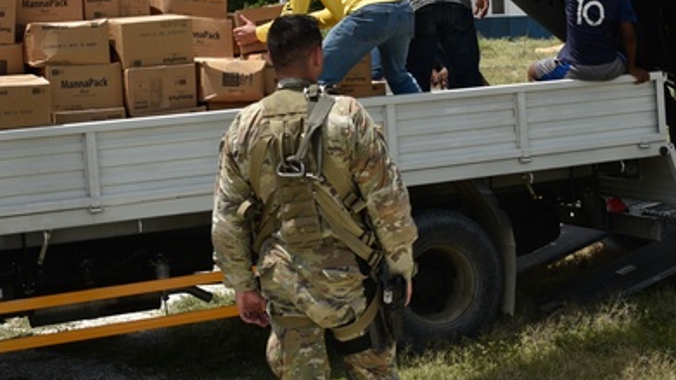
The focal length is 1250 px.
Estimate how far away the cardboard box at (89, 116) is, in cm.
616.4
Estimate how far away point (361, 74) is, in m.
6.871
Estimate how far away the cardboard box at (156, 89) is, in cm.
632.8
